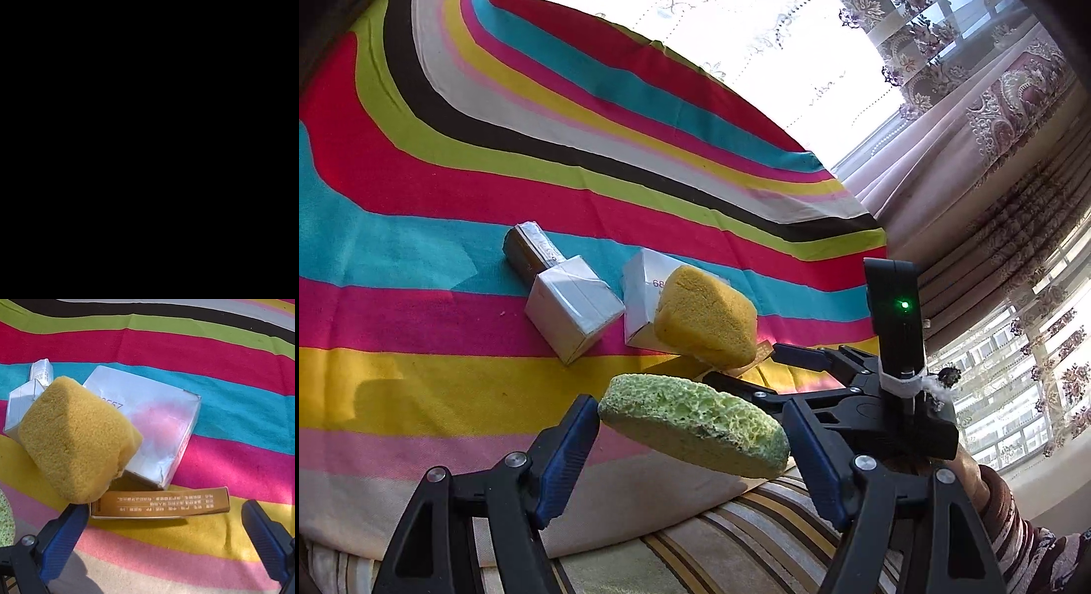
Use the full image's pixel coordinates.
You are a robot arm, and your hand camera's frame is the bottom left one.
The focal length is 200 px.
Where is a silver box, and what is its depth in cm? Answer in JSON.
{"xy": [158, 417], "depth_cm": 12.2}
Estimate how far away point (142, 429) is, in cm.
11.9
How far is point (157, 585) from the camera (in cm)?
10.9
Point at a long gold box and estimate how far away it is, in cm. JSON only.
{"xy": [163, 503], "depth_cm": 10.3}
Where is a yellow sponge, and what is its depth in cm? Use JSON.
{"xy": [78, 438], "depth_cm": 8.6}
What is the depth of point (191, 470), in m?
0.142
